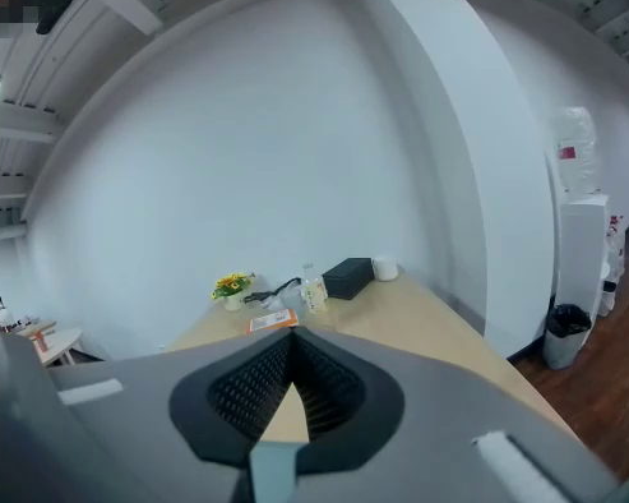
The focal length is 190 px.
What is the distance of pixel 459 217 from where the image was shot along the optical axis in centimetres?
76.3

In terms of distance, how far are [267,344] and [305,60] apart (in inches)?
47.11

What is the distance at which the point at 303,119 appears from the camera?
79.7 centimetres

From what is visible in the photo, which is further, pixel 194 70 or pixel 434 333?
pixel 194 70

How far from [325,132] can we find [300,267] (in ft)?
2.20

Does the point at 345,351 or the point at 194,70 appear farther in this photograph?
the point at 194,70

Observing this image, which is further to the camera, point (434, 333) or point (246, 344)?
point (434, 333)

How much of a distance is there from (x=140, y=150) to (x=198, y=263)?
0.84 meters

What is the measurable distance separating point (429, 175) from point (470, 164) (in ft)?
0.79

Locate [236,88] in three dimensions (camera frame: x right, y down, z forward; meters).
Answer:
(-0.400, -0.857, 0.759)

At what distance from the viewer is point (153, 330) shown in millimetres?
1093

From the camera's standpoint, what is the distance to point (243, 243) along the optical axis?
3.102 feet

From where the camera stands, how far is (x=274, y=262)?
0.96 meters

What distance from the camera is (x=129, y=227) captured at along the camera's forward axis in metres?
0.94

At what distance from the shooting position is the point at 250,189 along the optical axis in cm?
88.5

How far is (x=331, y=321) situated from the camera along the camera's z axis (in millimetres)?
537

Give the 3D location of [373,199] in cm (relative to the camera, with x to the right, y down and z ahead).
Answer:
(27.9, -24.0, 87.0)

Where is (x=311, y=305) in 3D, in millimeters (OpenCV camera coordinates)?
(-6, 149, 521)

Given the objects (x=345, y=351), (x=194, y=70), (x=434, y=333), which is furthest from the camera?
(x=194, y=70)

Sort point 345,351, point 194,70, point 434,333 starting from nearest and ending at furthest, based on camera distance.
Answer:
1. point 345,351
2. point 434,333
3. point 194,70

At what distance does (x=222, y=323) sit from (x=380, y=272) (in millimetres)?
705

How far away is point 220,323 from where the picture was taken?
2.478 feet

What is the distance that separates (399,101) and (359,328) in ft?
3.35
